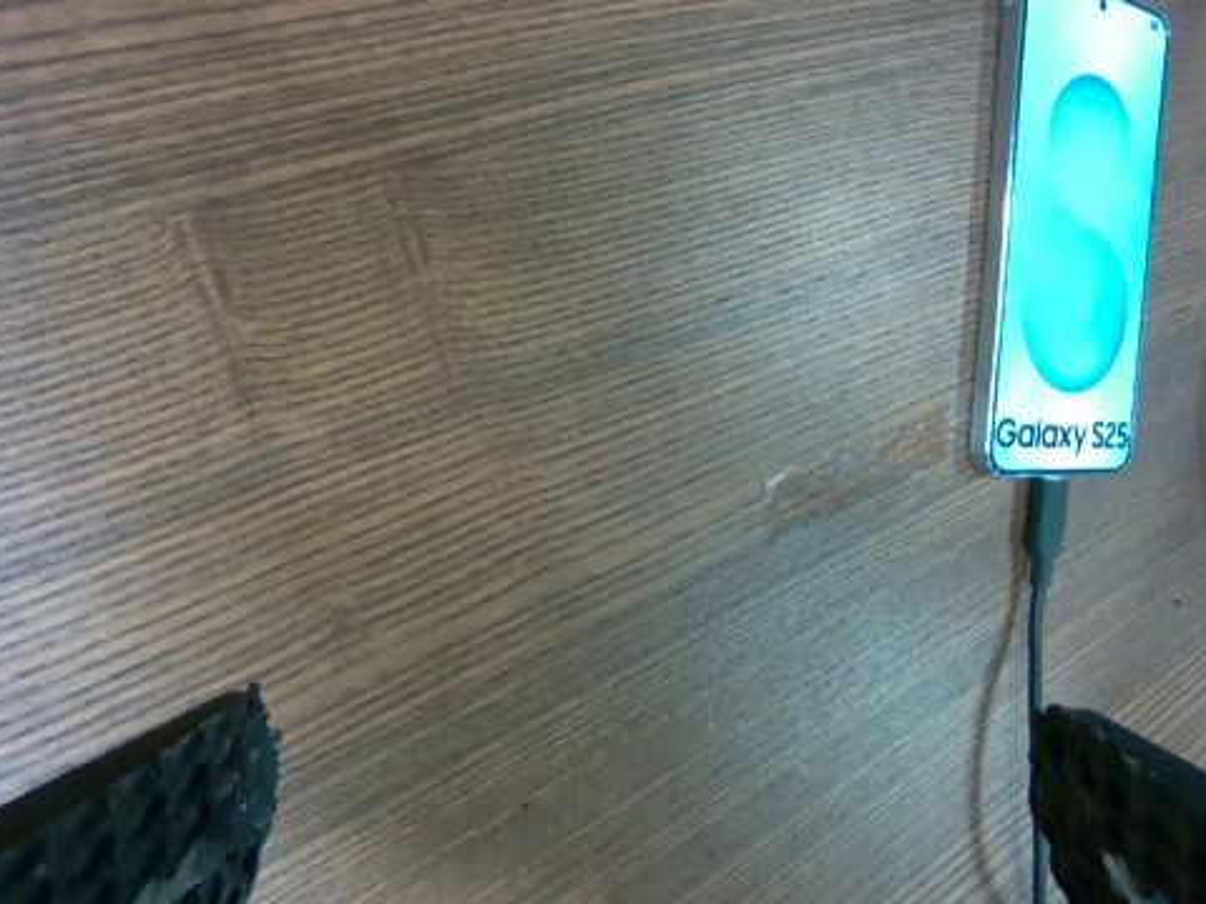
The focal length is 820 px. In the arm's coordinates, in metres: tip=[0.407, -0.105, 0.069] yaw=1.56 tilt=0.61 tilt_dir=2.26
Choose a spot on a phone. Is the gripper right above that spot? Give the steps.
Phone: at (1084, 53)
Going straight down, the gripper lands at: (474, 590)
Error right in the image ≈ 0.174 m
Error up in the image ≈ 0.140 m
Image right, in the arm's axes = (cos(yaw), sin(yaw)) = (cos(1.56), sin(1.56)) = (0.011, 1.000)
Image up, in the arm's axes = (-sin(yaw), cos(yaw)) = (-1.000, 0.011)
Move = error right × image right + error up × image up = 0.174 × (0.011, 1.000) + 0.140 × (-1.000, 0.011) = (-0.138, 0.176) m
Target = tip + move = (0.407, -0.105) + (-0.138, 0.176) = (0.269, 0.071) m
Distance to move = √((-0.138)² + 0.176²) = 0.224 m
Lined up (within 0.02 m)? 0.224 ≥ 0.02, so no
